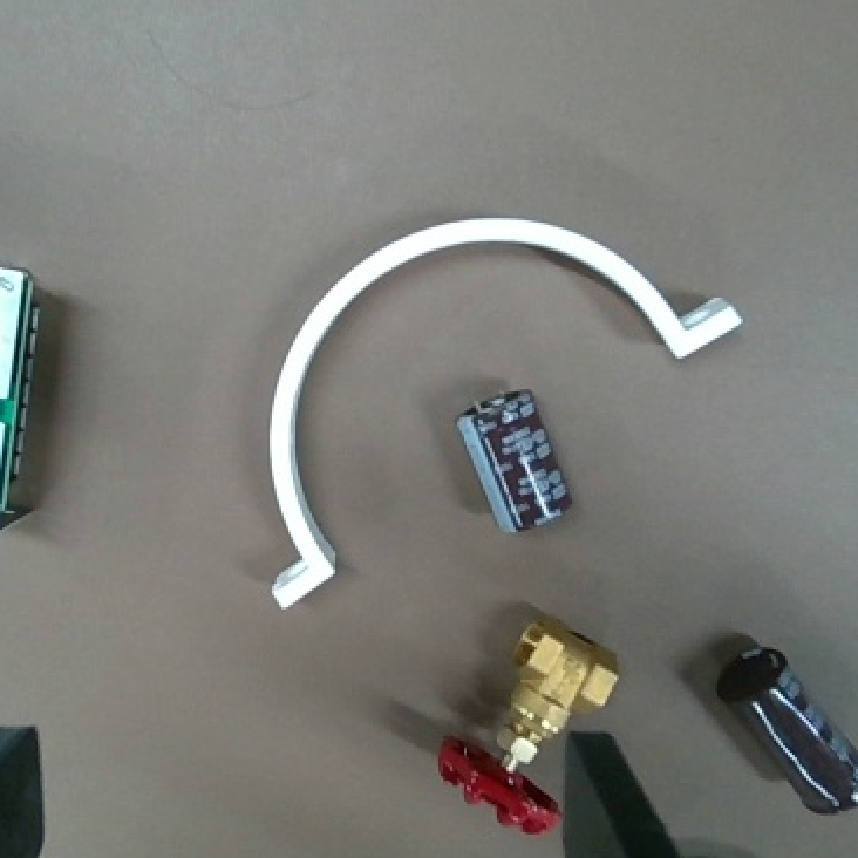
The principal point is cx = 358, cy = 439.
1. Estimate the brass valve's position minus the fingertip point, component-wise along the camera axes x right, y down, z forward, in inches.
(3.5, 1.1, 7.1)
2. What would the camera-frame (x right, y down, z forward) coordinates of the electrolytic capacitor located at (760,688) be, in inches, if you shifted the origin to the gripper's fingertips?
(6.3, 1.2, 6.9)
